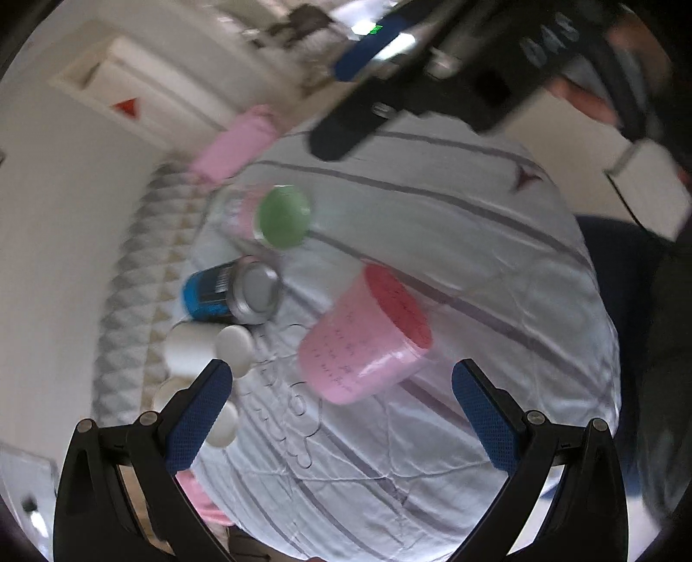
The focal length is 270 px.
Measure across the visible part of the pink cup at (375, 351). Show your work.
Physical span: about 5.6 cm
Edges: (327, 311), (406, 377)
Span in pixels = sqrt((406 - 327)^2 + (377 - 311)^2) = 103 px
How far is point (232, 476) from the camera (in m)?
0.21
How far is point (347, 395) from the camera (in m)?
0.14
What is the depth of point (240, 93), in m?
1.90
